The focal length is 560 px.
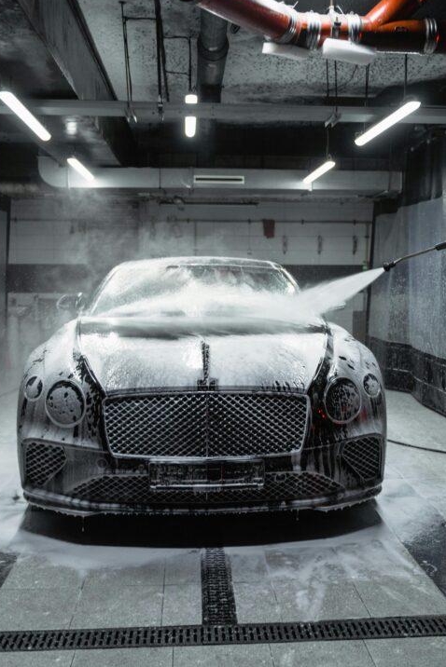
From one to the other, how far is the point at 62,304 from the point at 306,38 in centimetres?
274

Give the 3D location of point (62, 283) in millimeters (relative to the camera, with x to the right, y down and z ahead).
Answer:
(-3196, -1006, 11212)

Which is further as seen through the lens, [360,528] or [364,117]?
[364,117]

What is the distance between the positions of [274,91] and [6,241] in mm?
5865

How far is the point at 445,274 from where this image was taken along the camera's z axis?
6.79 metres

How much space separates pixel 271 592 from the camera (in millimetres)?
2656

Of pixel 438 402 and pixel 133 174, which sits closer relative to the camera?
pixel 438 402

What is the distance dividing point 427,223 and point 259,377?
5.58 m

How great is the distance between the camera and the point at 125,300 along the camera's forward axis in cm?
439

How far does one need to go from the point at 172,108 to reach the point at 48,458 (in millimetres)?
4121

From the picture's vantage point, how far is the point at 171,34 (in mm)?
6197

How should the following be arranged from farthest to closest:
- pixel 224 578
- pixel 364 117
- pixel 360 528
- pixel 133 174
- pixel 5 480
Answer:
pixel 133 174
pixel 364 117
pixel 5 480
pixel 360 528
pixel 224 578

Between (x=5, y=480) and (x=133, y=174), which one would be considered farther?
(x=133, y=174)

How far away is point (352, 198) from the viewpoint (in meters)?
10.3

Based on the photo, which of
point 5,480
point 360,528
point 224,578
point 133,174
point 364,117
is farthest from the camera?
point 133,174

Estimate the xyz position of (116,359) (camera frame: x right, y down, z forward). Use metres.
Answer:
(-0.59, 0.14, 3.11)

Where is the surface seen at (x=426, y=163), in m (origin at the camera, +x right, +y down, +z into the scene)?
(2.91, -2.43, 7.79)

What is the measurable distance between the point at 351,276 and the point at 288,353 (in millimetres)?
8278

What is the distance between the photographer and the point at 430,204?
24.6 feet

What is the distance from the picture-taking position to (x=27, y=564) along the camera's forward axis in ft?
9.61

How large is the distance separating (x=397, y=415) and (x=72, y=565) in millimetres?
4729

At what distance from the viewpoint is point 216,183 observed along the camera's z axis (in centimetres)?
944

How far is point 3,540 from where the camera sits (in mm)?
3200
